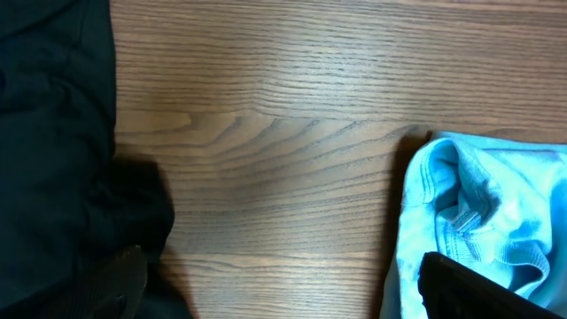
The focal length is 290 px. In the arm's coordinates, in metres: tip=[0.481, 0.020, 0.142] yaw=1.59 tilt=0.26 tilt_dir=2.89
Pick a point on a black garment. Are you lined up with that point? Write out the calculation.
Black garment: pixel (85, 207)
Going straight down, the gripper lands at: (271, 165)
Offset right in the picture ≈ -0.133 m
Offset up in the picture ≈ -0.023 m
Picture right, in the arm's axes = (cos(yaw), sin(yaw)) = (cos(1.59), sin(1.59)) = (-0.019, 1.000)
Picture up, in the arm's axes = (-sin(yaw), cos(yaw)) = (-1.000, -0.019)
Move = offset right · picture right + offset up · picture up = -0.133 · (-0.019, 1.000) + (-0.023) · (-1.000, -0.019) = (0.026, -0.133) m
Target = tip + move = (0.481, 0.020) + (0.026, -0.133) = (0.507, -0.113) m
Length of the move = √(0.026² + (-0.133)²) = 0.136 m
Lined up (within 0.02 m)? 0.136 ≥ 0.02, so no
